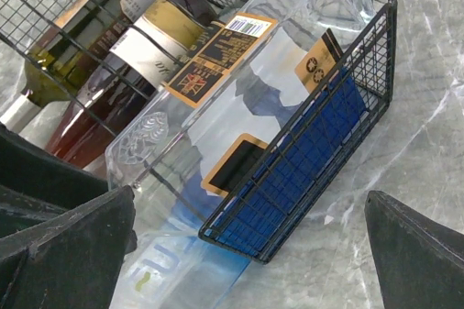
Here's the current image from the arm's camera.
For someone facing the lens head-on, which arm, right or left, would have to reach across their body to touch the wine bottle @ (111, 5)?

left

To close the horizontal gap between the wine bottle @ (111, 5) and the gripper by moving only the wine bottle @ (111, 5), should it be shifted left or right?

right

